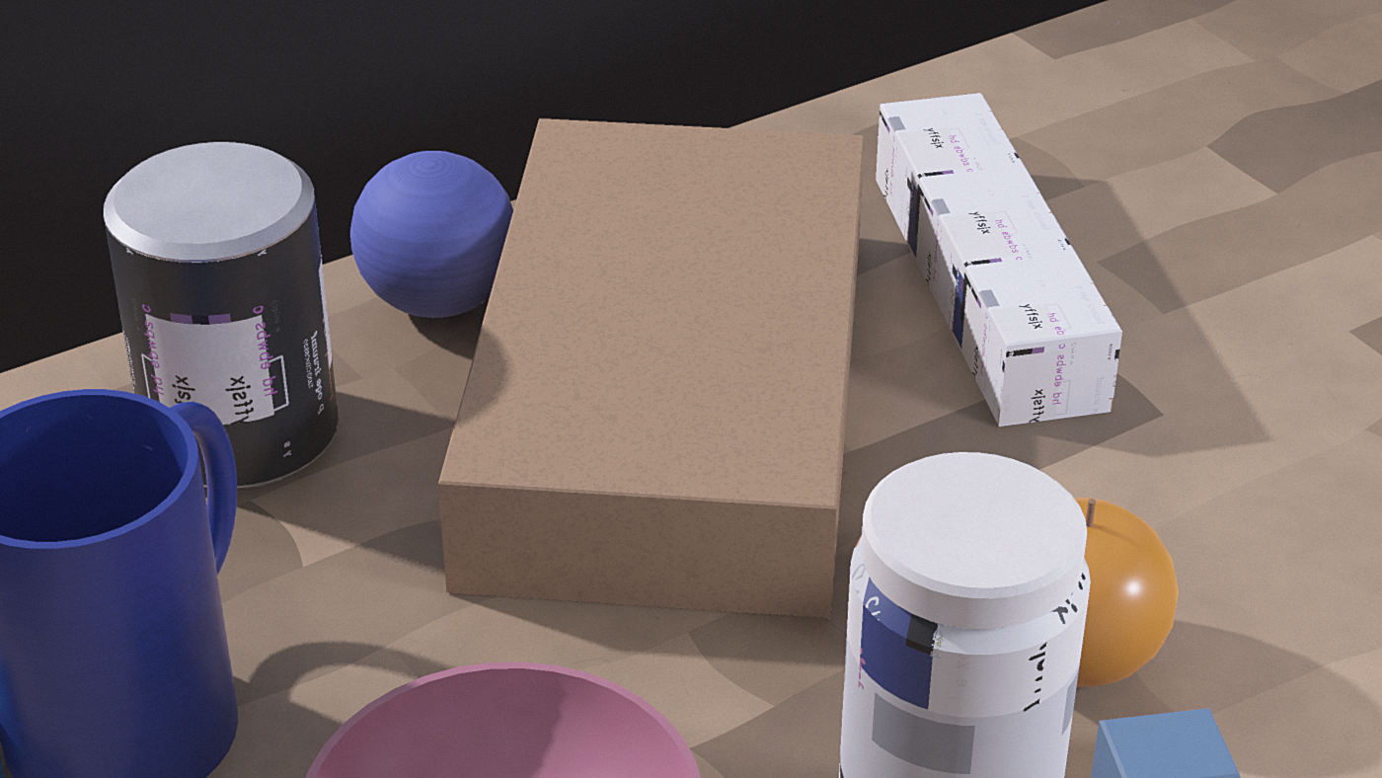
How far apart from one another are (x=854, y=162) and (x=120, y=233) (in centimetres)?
30.3

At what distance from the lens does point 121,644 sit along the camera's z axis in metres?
0.748

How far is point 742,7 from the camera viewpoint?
4.929 feet

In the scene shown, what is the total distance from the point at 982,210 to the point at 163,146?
52.3 cm

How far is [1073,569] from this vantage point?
2.200ft

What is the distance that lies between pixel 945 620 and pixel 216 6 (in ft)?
2.479

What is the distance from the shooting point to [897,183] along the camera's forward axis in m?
1.049

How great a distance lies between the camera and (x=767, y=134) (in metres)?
1.019

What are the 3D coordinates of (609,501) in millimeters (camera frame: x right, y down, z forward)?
(-28, 38, 839)

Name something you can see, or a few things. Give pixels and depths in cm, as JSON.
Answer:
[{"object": "box", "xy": [662, 373], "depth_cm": 89.0}, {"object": "ball", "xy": [430, 233], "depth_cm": 95.9}]

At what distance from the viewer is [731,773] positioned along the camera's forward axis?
0.804m

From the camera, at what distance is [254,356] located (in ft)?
2.885

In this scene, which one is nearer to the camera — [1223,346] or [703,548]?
[703,548]

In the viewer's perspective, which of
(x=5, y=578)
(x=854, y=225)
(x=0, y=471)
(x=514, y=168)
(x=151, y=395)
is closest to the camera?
(x=5, y=578)

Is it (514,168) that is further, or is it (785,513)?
(514,168)

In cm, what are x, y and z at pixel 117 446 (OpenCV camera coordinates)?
(-18.3, 1.8, 79.1)

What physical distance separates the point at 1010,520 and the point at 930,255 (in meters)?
0.344

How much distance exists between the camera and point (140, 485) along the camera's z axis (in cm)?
79.9
